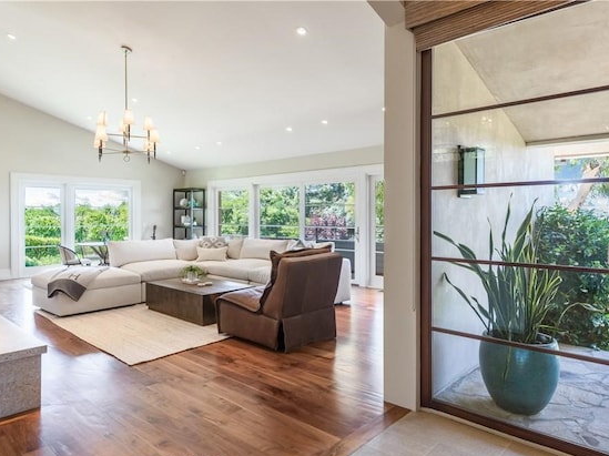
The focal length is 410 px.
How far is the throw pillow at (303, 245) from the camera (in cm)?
605.9
